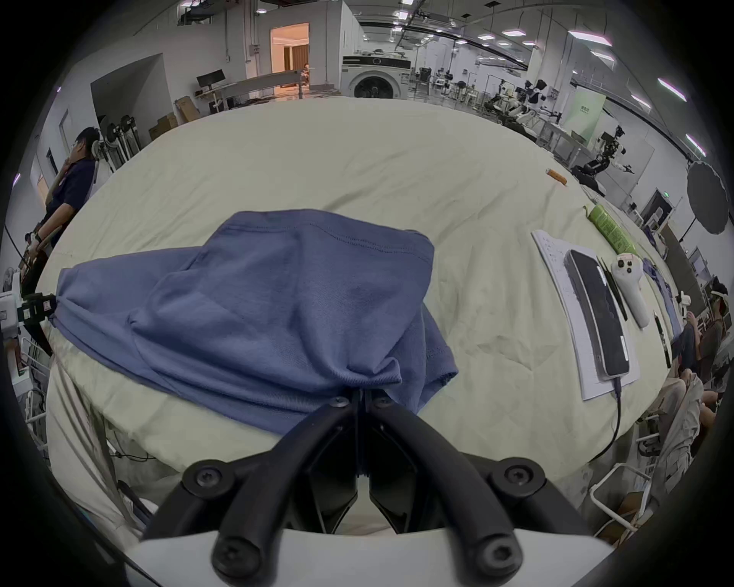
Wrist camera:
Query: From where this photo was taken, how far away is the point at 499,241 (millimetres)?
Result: 210 millimetres
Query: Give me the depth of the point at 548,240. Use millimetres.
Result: 223 millimetres
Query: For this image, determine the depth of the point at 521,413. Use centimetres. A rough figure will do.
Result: 12 centimetres
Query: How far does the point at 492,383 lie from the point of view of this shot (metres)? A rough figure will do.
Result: 0.13 metres
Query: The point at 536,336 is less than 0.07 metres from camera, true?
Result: no
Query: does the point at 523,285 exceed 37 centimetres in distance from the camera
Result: no
